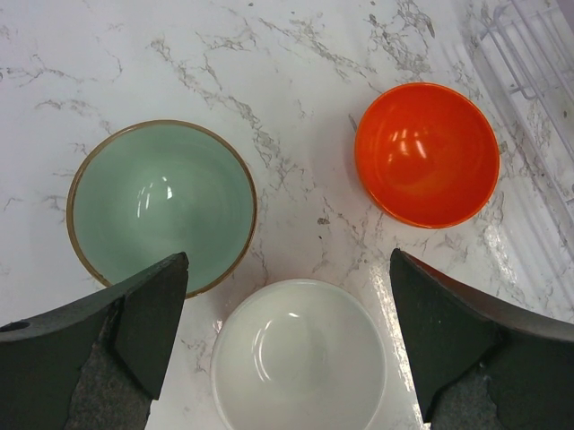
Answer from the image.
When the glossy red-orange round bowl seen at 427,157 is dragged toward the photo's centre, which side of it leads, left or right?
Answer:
Left.
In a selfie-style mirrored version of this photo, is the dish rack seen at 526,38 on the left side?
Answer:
Yes.
